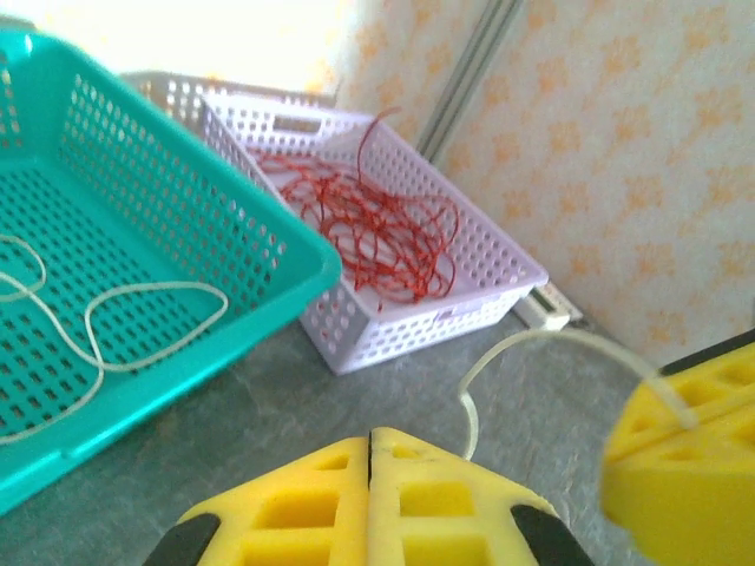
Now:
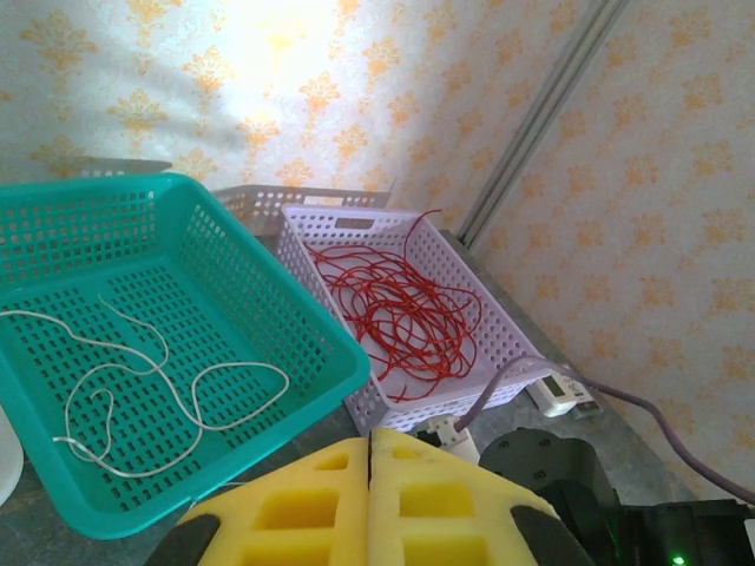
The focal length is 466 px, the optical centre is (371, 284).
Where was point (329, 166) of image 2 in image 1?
[261, 54]
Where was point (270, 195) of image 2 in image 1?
[186, 87]
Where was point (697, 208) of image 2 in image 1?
[688, 90]
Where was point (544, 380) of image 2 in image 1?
[534, 295]
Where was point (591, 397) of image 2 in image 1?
[581, 314]
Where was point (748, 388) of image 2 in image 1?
[747, 286]
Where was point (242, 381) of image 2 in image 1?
[162, 308]
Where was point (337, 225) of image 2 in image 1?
[276, 127]
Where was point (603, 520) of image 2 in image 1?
moved
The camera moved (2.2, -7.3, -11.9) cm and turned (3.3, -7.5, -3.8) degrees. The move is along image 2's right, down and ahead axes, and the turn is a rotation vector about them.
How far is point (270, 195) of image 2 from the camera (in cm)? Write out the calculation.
In image 1: (186, 87)
Lens distortion: small
Without the rotation = (186, 87) rotated by (-3.3, 7.5, 3.8) degrees = (268, 116)
Disparity in y = 116 − 195 = -79 px
Pixels from centre = 116 − 284 = -168 px
Depth = (focal length × move down − pixels from centre × move ahead) ÷ disparity = (466 × (-7.3) − (-168) × (-11.9)) ÷ (-79) = (-3401.8 − 1999.2) ÷ (-79) = -5401 ÷ (-79) = 68.4 cm
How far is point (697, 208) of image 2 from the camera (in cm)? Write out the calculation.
In image 1: (688, 90)
Lens distortion: small
Without the rotation = (688, 90) rotated by (-3.3, 7.5, 3.8) degrees = (791, 127)
Disparity in x = 791 − 697 = 94 px
Pixels from centre = 791 − 371 = 420 px
Depth = (focal length × move right − pixels from centre × move ahead) ÷ disparity = (466 × 2.2 − 420 × (-11.9)) ÷ 94 = (1025.2 − (-4998)) ÷ 94 = 6023.2 ÷ 94 = 64.1 cm
